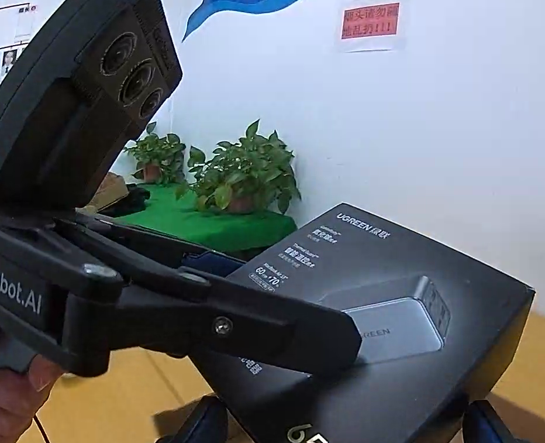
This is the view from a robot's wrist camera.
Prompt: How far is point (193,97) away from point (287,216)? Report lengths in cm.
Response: About 109.5 cm apart.

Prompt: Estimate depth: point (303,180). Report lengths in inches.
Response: 54.9 in, roughly.

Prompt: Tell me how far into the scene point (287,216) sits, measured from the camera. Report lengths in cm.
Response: Close to 147.8 cm.

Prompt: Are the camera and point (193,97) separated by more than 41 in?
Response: yes

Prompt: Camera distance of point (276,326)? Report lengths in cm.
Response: 8.9 cm, roughly.

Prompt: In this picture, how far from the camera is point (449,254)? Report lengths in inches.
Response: Maybe 4.6 in.

